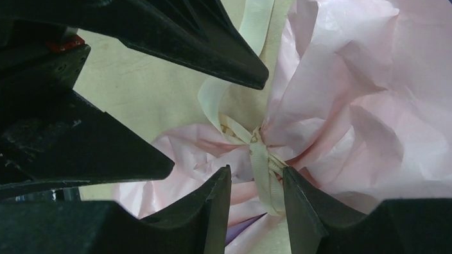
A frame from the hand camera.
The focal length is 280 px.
Suppose a fan blew on the pink paper at <397, 122> from the side that faces away from the centre of the picture. Which way would it get pushed, left or right?
left
When adding a border on one side to centre the pink paper at <397, 122>, which side is left without a border, right or left?
left
